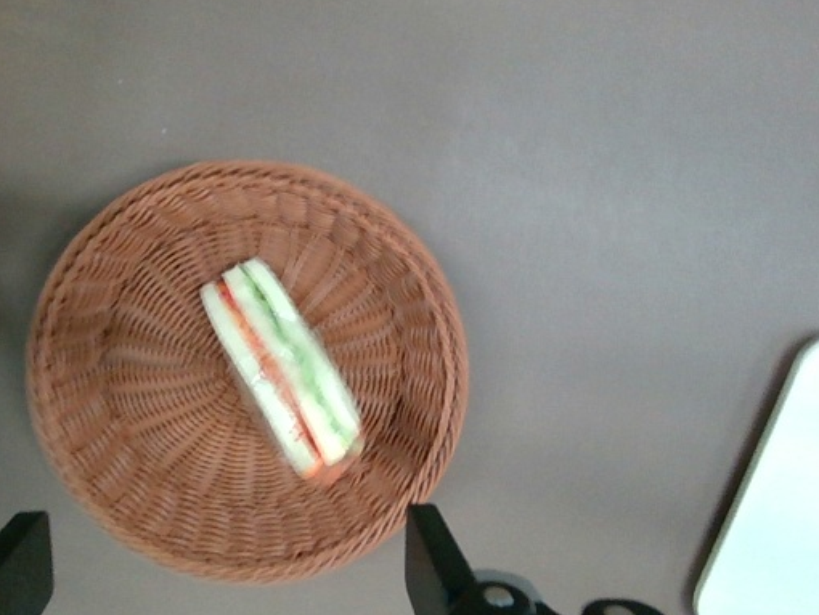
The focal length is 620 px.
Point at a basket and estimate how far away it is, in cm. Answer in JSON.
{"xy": [124, 395], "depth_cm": 45.9}
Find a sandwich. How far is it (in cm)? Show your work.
Location: (280, 370)
Edges: (249, 393), (323, 351)
Apparent size = sqrt((323 - 249)^2 + (393 - 351)^2) = 85 px
Actual size ≈ 5.2 cm
Distance = focal length * actual size / apparent size = 620 * 5.2 / 85 = 37.9 cm
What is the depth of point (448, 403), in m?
0.42
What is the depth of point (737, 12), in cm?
43.0
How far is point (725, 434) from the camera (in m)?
0.49
